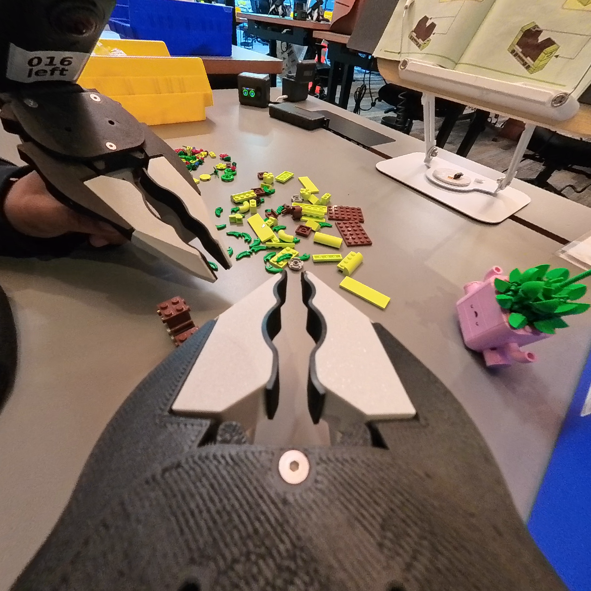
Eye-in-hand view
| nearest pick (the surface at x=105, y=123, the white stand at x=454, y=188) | the surface at x=105, y=123 |
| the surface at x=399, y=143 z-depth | 21.8 inches |
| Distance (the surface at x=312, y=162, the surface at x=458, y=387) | 16.2 inches |
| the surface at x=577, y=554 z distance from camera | 3.9 inches |
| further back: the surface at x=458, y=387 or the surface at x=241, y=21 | the surface at x=241, y=21 |
